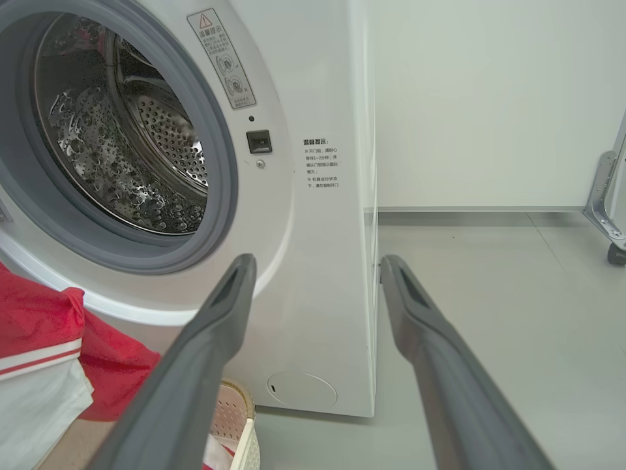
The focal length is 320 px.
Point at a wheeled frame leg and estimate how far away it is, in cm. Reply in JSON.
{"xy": [623, 249], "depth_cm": 67.5}
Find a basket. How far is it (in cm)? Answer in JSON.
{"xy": [231, 428], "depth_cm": 43.6}
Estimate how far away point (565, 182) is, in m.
0.777
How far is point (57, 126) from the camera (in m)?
0.453
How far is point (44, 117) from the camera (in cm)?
41.4
